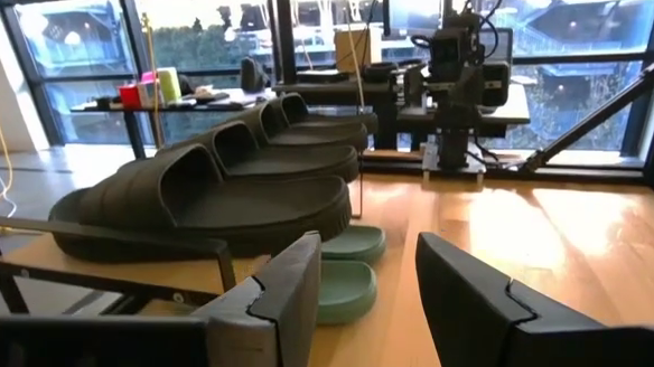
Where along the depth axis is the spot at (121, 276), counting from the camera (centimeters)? 25.2cm
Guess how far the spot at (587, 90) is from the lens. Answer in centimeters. 241.6cm
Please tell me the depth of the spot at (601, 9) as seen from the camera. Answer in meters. 2.240m
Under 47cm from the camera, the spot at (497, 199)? No
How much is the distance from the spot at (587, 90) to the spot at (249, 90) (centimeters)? 243.0cm
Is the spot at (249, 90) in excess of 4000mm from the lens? No
